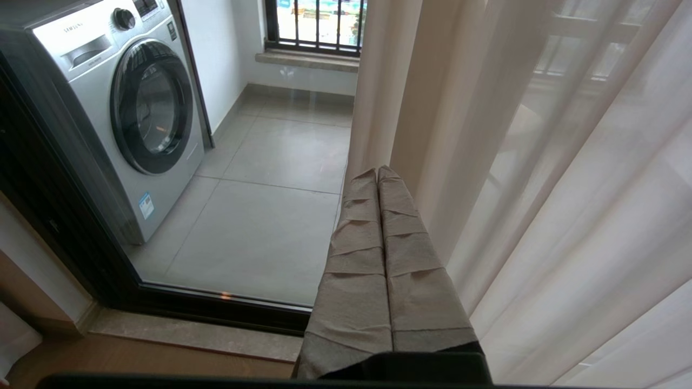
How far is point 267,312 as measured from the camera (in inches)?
46.70

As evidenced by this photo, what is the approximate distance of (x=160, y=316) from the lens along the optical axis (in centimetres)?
123.6

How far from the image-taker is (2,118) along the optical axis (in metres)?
0.791

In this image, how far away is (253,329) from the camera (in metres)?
1.219

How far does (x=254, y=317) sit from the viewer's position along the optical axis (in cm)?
120.0
